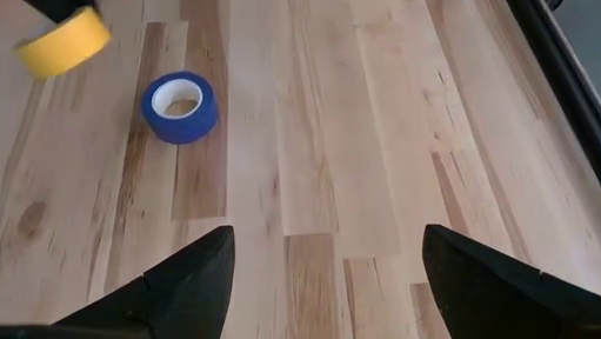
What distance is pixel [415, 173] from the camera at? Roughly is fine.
13 in.
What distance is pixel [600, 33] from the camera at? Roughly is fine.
66 in.
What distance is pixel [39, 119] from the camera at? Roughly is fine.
14 in.
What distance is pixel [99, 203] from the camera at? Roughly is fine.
12 in.
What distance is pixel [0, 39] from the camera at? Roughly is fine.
15 in.
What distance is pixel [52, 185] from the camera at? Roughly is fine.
12 in.
